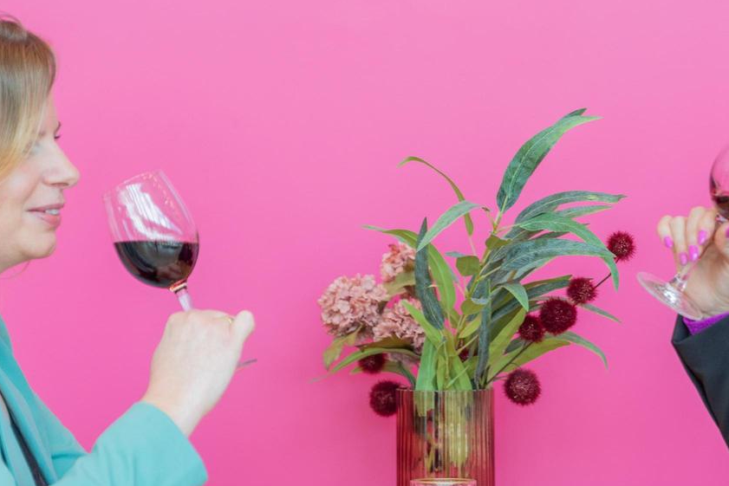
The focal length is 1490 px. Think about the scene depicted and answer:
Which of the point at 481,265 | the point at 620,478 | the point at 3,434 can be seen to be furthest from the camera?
the point at 620,478

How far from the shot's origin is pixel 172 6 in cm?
215

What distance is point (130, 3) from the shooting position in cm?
215

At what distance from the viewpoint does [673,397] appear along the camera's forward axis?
2.09 m

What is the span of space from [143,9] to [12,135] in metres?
0.69

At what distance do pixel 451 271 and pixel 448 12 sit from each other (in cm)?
43

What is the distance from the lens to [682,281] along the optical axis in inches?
69.4

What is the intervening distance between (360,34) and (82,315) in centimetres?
56

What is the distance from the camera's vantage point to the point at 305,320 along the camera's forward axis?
2127 mm

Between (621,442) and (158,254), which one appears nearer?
(158,254)

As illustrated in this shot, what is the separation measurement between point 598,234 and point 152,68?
675 mm

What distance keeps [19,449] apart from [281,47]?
809 millimetres

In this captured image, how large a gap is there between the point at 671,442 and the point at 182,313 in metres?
0.93

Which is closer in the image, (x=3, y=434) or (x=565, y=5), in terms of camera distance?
(x=3, y=434)

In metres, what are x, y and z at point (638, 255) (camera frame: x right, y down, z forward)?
(0.39, 0.02, 2.08)

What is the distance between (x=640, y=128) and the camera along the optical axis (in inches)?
82.3

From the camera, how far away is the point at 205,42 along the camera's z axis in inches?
84.3

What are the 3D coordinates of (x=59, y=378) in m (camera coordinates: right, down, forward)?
(-0.44, 0.19, 2.15)

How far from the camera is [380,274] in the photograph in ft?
6.23

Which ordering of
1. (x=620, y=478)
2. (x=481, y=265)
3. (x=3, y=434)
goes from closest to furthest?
1. (x=3, y=434)
2. (x=481, y=265)
3. (x=620, y=478)

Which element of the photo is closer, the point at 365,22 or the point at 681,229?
the point at 681,229

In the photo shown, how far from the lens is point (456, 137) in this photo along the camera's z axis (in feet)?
6.91

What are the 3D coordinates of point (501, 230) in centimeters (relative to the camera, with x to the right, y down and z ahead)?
(19, -2, 203)
